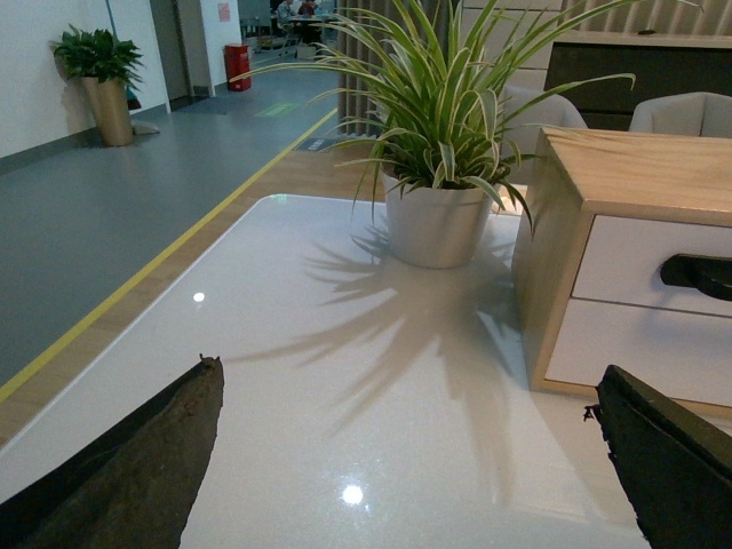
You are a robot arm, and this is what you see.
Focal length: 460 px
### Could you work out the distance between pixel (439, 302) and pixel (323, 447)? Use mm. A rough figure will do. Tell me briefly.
Going straight from pixel (439, 302) to pixel (323, 447) covers 273 mm.

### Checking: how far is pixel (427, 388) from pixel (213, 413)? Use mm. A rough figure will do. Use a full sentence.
The vector from pixel (427, 388) to pixel (213, 413) has a length of 401 mm.

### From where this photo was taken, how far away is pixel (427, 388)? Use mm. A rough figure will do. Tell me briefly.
From the lens, pixel (427, 388) is about 476 mm away.

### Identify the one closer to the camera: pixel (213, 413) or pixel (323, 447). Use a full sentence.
Checking pixel (213, 413) against pixel (323, 447), the one with less depth is pixel (213, 413).

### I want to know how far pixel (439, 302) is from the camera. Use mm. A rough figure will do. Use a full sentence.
In this image, the depth of pixel (439, 302) is roughly 611 mm.

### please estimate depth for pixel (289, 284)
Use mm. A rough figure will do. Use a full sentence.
Seen from the camera, pixel (289, 284) lies at a depth of 642 mm.

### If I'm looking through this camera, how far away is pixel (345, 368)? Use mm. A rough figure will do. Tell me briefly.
Looking through the camera, pixel (345, 368) is about 499 mm away.

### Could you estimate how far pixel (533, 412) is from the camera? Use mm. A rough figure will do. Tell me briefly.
The camera depth at pixel (533, 412) is 449 mm.

